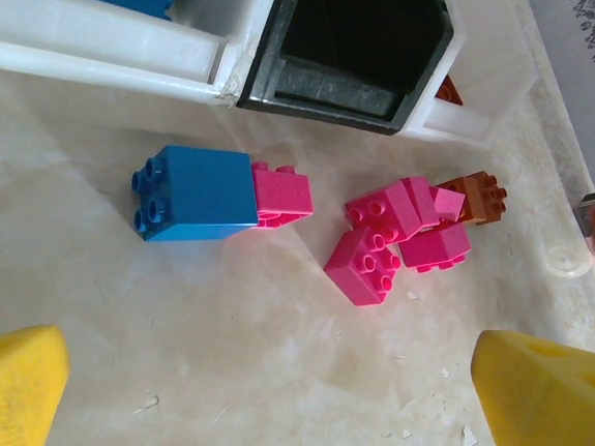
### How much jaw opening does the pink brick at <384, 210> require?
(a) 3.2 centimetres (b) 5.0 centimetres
a

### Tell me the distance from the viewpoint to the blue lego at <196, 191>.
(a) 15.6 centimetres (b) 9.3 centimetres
a

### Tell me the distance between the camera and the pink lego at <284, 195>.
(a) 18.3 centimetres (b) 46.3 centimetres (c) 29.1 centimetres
a

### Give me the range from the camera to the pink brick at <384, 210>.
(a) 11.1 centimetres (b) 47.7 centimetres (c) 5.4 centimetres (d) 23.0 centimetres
d

